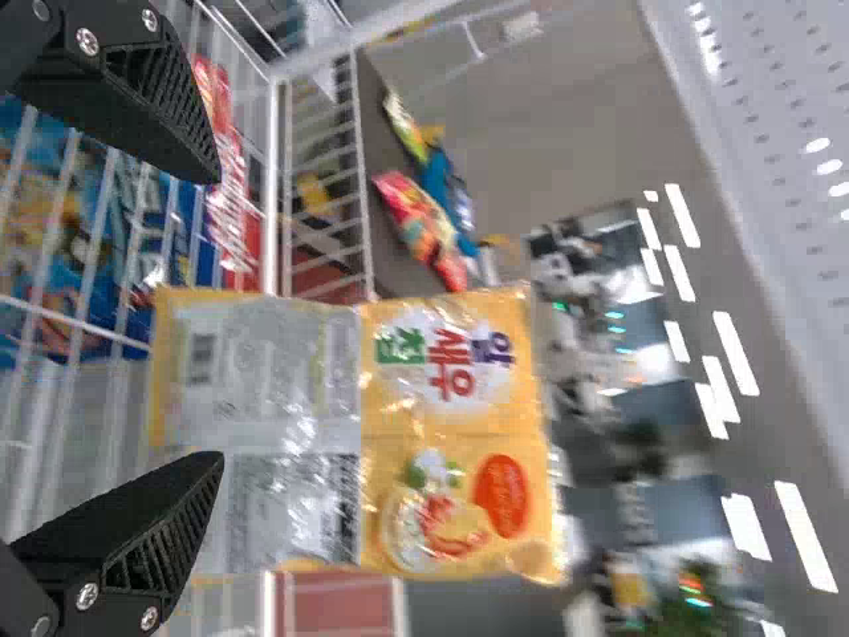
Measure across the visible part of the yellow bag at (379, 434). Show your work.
Physical span: about 22.4 cm
Edge pixels: (149, 436), (543, 434)
Span in pixels = sqrt((543 - 149)^2 + (436 - 434)^2) = 394 px
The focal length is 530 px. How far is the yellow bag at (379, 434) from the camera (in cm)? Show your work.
Depth = focal length * physical span / span in pixels = 530 * 22.4 / 394 = 30.1 cm
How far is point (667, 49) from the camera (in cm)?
37.1
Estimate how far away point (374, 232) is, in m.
1.197
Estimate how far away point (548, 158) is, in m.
2.111
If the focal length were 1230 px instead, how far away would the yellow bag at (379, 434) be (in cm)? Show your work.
Depth = focal length * physical span / span in pixels = 1230 * 22.4 / 394 = 69.9 cm
